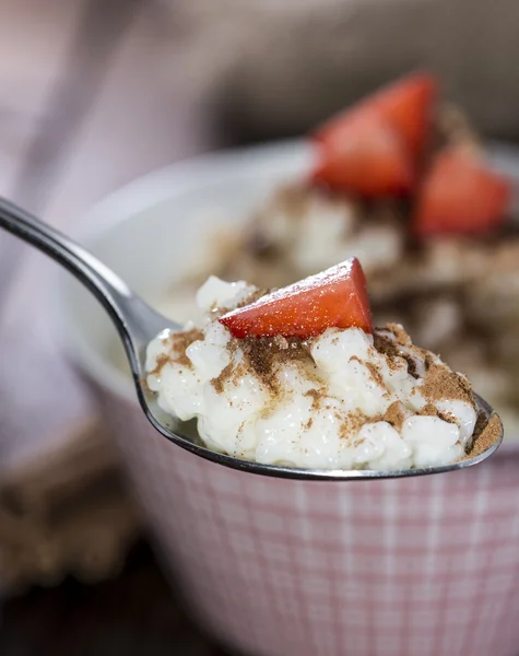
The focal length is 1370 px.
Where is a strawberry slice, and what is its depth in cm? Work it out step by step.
Position in the image: (307, 306)
Opposite edges: (224, 325), (366, 291)
Size in pixels = sqrt((366 - 224)^2 + (325 - 291)^2) = 146 px
True size ≈ 2.2 cm
Distance = focal length * true size / size in pixels = 1370 * 2.2 / 146 = 20.6 cm
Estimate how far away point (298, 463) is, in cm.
20.1
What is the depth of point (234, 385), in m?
0.205
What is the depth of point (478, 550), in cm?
25.4
